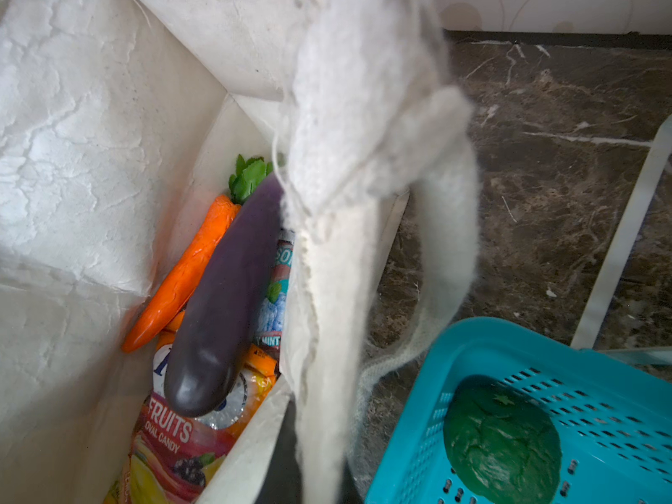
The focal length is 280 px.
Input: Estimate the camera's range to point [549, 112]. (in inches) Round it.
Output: Roughly 12 in.
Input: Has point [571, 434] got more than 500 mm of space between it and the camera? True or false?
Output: False.
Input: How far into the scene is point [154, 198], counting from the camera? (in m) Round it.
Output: Roughly 0.18 m.
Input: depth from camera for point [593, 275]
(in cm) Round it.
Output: Roughly 26 cm.
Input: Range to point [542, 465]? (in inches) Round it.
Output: Roughly 7 in.
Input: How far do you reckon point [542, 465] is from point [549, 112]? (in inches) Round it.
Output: Roughly 12 in.
